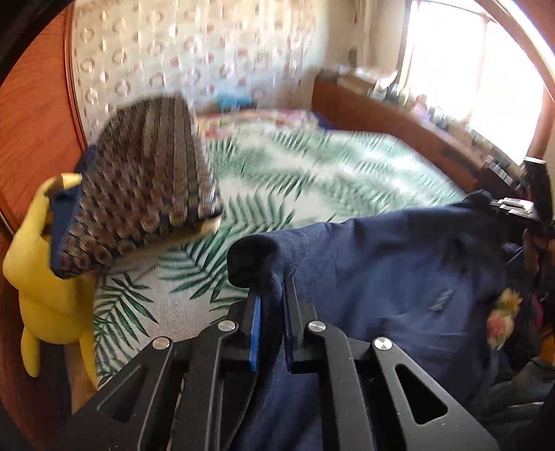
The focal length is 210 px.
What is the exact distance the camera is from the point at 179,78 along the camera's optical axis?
1.334 m

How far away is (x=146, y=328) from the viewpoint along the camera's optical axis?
0.139 m

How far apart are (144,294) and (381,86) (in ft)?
6.770

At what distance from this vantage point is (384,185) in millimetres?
309

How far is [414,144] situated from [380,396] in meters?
1.621

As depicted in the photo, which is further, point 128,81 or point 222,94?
point 222,94

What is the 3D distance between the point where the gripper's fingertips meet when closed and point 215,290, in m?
0.064

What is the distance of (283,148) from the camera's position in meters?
0.349

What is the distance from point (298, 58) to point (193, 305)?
225.2 centimetres

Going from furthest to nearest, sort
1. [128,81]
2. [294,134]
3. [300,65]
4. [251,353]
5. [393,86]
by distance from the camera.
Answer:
[300,65], [393,86], [128,81], [294,134], [251,353]

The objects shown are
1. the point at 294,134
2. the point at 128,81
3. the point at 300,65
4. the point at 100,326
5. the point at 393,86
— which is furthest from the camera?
the point at 300,65

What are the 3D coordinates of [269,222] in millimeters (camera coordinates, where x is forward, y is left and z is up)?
(226, 3, 12)

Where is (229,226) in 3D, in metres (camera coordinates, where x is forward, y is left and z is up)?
(0.220, 0.044, 0.008)

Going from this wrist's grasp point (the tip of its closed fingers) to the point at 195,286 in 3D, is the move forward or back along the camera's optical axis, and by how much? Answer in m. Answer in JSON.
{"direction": "forward", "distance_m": 0.042}

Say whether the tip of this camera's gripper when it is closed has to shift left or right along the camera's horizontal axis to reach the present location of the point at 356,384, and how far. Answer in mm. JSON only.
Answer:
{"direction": "right", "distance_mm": 22}

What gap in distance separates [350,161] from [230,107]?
1663 mm

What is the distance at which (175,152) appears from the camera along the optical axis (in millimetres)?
209

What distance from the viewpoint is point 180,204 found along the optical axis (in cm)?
16.3

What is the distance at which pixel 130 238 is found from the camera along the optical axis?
0.141 meters

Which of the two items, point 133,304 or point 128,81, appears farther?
point 128,81

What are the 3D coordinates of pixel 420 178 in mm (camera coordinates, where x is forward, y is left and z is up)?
(358, -310, 116)

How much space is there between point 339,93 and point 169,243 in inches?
81.86

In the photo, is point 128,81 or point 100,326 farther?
point 128,81

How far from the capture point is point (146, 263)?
0.181m

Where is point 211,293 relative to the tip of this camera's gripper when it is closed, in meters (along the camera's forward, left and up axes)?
(0.039, 0.050, -0.015)

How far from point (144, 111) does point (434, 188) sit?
1.805 feet

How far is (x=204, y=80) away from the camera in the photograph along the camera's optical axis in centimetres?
144.4
